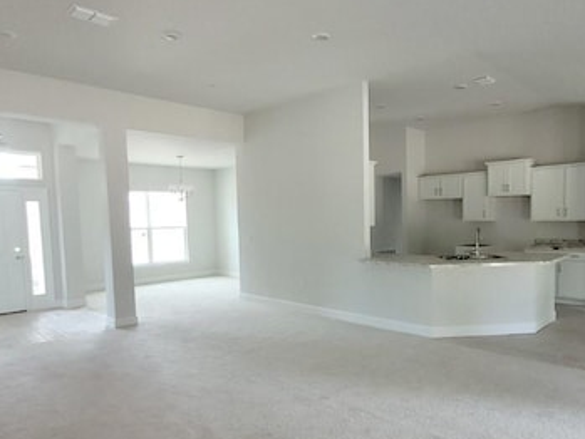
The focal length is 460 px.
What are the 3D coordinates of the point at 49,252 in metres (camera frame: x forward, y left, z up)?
(7.76, 3.74, -0.54)

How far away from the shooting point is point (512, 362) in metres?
4.04

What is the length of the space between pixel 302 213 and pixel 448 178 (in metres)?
2.99

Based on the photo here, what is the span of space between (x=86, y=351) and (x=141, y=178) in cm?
593

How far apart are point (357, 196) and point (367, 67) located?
158 cm

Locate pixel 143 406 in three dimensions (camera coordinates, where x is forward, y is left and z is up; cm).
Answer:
(355, 109, -141)

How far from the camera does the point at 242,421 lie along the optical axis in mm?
3174

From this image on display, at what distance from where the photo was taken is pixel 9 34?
430 cm

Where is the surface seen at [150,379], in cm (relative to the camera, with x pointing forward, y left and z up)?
(413, 121, -140)

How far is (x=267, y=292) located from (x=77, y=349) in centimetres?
281

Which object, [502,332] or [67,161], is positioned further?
[67,161]

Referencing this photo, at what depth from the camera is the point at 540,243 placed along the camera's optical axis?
696cm

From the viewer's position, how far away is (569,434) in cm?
267

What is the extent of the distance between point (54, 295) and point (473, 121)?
295 inches

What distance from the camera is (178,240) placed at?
11161mm

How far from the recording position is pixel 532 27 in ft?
11.4

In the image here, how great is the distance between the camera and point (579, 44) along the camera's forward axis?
371cm

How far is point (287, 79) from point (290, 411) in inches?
146

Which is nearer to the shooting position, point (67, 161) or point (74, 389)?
point (74, 389)

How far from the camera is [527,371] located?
3809 mm

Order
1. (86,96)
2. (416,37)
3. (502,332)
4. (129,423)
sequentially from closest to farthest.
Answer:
1. (129,423)
2. (416,37)
3. (502,332)
4. (86,96)

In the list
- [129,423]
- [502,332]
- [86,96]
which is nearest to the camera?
[129,423]
